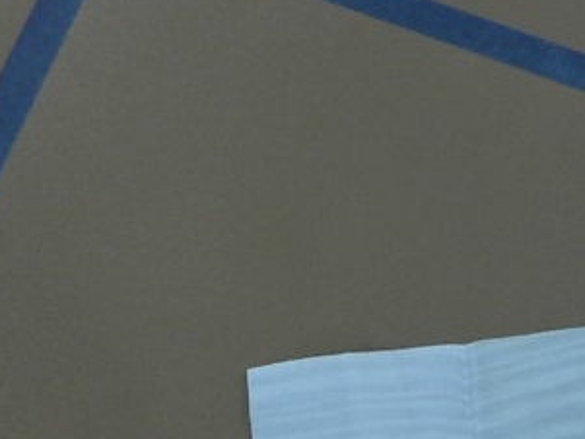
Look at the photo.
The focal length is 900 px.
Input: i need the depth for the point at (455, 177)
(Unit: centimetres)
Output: About 21.2 centimetres
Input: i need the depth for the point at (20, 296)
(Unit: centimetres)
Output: About 20.5 centimetres
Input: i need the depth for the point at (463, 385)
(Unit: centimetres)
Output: About 19.8 centimetres
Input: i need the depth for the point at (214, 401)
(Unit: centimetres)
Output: About 19.9 centimetres
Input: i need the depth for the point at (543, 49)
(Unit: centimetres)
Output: About 22.1 centimetres
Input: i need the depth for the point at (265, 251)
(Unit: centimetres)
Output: About 20.7 centimetres
